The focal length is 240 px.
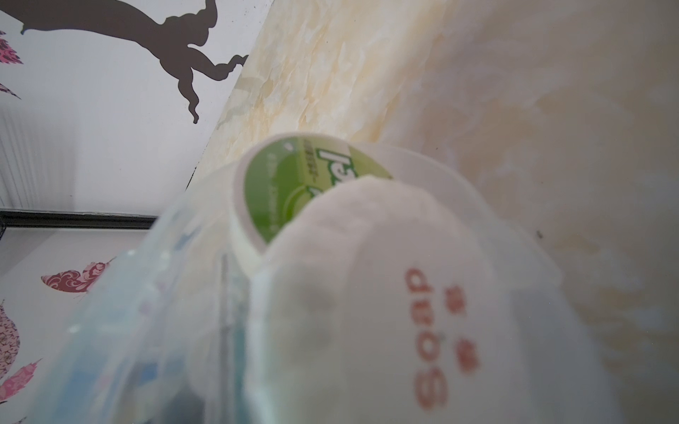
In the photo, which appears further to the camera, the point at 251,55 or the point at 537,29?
the point at 251,55

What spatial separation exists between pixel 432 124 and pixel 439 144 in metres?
0.013

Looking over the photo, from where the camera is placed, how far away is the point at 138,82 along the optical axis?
0.409 m

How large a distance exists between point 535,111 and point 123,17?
49.3 centimetres

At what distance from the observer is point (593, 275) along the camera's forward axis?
0.282ft

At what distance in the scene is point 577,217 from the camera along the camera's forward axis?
9.0 cm

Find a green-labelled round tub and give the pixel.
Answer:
[294,183]

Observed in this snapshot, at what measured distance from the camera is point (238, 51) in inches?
15.64

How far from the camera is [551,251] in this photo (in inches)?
3.74

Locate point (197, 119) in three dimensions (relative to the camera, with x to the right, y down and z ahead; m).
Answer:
(-0.274, -0.163, 0.490)

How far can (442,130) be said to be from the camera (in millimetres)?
133

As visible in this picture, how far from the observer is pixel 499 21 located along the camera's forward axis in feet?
0.384

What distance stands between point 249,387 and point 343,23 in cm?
24.5

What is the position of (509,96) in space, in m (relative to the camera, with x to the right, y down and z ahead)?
(0.083, -0.047, 0.111)

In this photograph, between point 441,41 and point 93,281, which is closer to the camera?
point 441,41

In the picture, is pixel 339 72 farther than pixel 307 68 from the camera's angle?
No

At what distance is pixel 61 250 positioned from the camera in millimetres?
641

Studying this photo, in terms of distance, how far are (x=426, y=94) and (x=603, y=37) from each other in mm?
70

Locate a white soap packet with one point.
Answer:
[386, 293]
